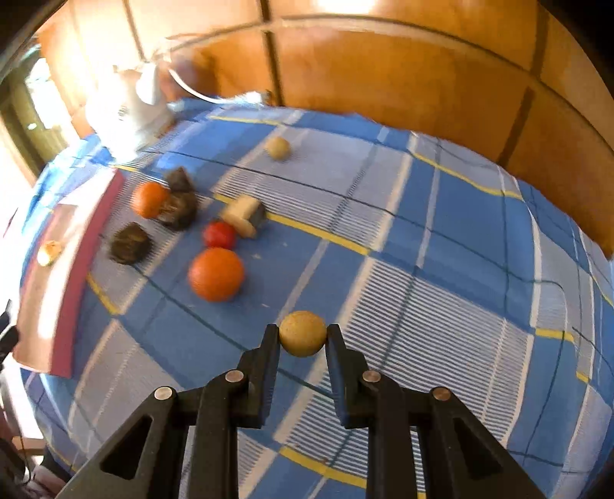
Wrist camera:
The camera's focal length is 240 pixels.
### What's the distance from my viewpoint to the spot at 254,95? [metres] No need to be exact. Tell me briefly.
Approximately 0.32 meters.

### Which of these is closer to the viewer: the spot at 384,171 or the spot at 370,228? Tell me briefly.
Closer: the spot at 370,228

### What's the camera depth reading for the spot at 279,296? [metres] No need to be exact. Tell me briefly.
Close to 0.17 meters.

